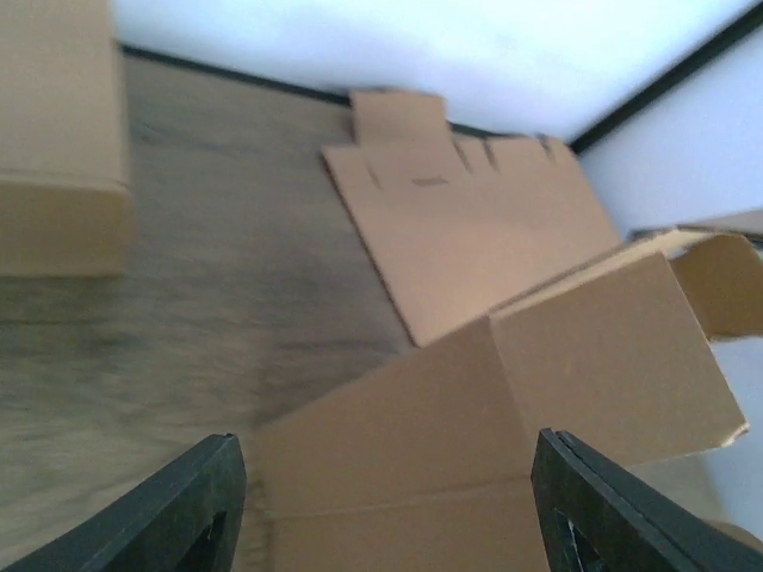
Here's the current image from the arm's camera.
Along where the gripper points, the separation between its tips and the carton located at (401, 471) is 8.7 cm.
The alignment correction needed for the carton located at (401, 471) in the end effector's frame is 0.6 cm to the right and 9.4 cm down.
